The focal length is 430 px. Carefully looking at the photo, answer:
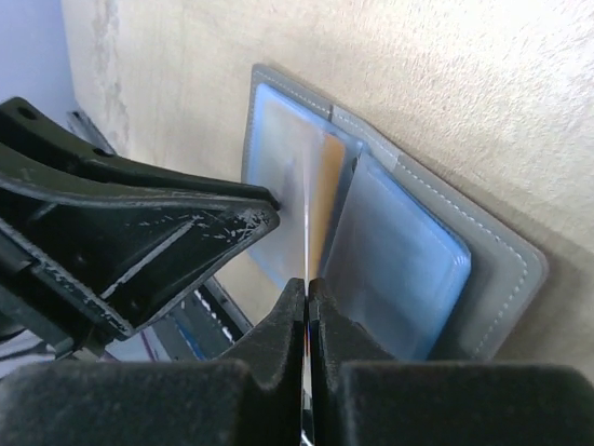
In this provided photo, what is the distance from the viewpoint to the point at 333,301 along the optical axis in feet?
0.381

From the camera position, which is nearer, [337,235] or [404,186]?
[404,186]

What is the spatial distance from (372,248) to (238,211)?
5.9cm

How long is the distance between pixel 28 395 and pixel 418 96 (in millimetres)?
132

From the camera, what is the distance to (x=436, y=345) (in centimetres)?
14.6

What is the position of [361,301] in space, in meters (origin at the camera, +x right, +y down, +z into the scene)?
(0.026, 0.031, 0.167)

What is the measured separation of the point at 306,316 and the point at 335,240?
7.1 cm

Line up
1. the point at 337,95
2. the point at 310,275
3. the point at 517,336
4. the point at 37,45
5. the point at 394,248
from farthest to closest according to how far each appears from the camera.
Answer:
the point at 37,45, the point at 310,275, the point at 337,95, the point at 394,248, the point at 517,336

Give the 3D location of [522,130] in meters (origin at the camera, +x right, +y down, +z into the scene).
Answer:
(0.060, -0.025, 0.112)

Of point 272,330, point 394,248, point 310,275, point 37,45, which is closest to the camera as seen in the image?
point 272,330

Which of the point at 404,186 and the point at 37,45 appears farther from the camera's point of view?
the point at 37,45

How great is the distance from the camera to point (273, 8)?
0.628 ft

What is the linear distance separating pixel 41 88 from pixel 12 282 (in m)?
0.539

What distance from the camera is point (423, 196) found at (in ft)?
0.450

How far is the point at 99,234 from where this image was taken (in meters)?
0.172

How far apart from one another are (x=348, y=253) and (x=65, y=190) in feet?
0.353

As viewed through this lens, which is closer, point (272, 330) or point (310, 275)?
point (272, 330)

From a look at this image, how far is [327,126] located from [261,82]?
0.053 m

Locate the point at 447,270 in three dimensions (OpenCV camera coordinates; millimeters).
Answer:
(46, 14, 126)

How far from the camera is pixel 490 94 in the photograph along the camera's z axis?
0.117 metres

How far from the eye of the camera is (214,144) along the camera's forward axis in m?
0.268

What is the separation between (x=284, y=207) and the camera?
0.655 feet

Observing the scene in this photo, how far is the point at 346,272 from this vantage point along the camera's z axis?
0.173 m
